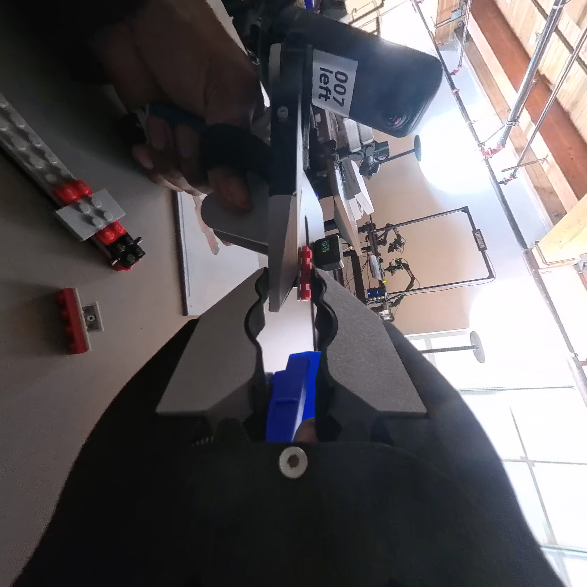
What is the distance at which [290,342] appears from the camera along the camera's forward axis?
1.209 ft

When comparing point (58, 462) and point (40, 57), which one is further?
point (40, 57)

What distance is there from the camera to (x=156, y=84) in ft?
0.477

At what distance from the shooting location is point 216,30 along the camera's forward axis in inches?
5.12

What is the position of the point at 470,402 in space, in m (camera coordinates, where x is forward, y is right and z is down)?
(3.227, 2.322, 1.428)

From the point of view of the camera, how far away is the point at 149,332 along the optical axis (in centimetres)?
16.1

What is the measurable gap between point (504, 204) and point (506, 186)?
0.433 m

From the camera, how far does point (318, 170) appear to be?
49.50 inches

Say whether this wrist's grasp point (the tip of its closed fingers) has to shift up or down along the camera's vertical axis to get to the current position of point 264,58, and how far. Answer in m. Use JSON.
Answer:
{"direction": "up", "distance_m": 0.140}

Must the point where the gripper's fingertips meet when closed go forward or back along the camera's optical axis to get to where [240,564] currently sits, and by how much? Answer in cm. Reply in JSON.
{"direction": "back", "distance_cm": 11.4}

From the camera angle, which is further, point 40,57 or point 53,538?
point 40,57

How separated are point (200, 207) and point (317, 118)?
4.694 feet

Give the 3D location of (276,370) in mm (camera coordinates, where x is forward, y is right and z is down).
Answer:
(313, -21, 98)

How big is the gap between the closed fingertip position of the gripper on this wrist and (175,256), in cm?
10.0

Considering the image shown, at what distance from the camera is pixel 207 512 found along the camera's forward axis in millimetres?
44

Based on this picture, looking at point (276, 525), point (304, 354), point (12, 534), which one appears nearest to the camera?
point (276, 525)

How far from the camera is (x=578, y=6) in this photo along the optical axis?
2337 mm

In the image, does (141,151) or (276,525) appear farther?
(141,151)

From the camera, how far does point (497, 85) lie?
381.0 centimetres

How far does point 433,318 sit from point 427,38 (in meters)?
5.074

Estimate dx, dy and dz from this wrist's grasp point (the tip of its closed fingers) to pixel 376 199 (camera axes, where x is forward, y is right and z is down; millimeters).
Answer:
(4148, 1456, -1627)

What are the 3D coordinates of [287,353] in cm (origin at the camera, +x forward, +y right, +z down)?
(35.1, -0.9, 8.6)

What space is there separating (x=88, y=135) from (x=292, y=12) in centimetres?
14.7

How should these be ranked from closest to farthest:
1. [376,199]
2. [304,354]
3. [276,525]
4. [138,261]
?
[276,525] < [138,261] < [304,354] < [376,199]

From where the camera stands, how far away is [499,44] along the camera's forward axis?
3573 millimetres

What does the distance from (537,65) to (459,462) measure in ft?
14.487

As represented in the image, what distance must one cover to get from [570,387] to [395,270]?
7.637ft
